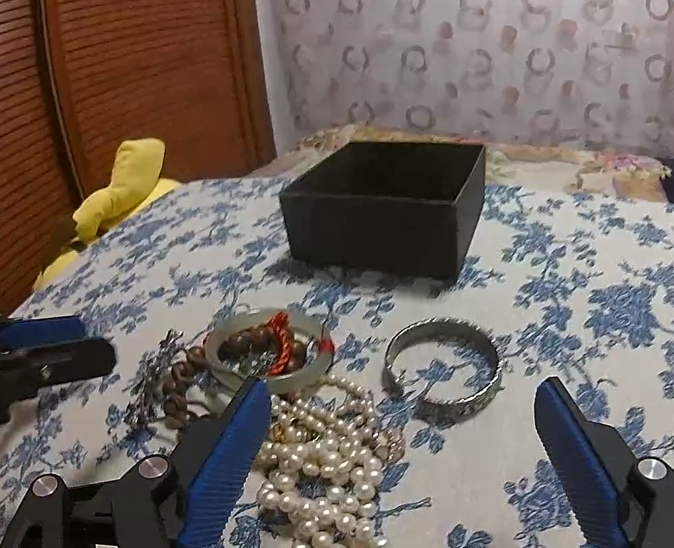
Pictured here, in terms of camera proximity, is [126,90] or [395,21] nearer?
[126,90]

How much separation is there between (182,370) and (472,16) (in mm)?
2089

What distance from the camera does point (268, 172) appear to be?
1292 millimetres

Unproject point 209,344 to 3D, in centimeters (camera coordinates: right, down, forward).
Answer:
(-7.2, 3.8, 22.1)

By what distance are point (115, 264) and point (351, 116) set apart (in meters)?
2.057

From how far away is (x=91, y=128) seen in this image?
0.826 meters

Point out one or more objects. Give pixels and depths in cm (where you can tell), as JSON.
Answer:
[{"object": "pearl necklace", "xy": [331, 483]}, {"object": "silver cuff bangle", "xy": [445, 369]}, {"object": "slatted wooden wardrobe", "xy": [37, 60]}, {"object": "yellow plush toy", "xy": [116, 200], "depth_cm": 66.5}, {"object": "pale jade bangle", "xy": [270, 348]}, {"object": "open black box", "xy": [384, 207], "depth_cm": 25.5}]

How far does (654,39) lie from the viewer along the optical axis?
1290 millimetres

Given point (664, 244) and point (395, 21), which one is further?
point (395, 21)

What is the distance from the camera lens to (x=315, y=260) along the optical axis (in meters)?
0.308

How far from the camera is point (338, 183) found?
359 mm

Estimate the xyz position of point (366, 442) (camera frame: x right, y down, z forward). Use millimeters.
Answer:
(11, 75, 174)

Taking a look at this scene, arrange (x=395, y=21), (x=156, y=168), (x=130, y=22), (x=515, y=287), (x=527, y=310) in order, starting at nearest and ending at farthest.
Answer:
(x=527, y=310) < (x=515, y=287) < (x=156, y=168) < (x=130, y=22) < (x=395, y=21)

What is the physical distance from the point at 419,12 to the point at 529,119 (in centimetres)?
78.9

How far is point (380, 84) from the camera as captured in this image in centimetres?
205.4

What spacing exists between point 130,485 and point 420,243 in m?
0.221

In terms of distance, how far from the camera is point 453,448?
0.164 metres

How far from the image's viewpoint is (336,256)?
0.972 ft
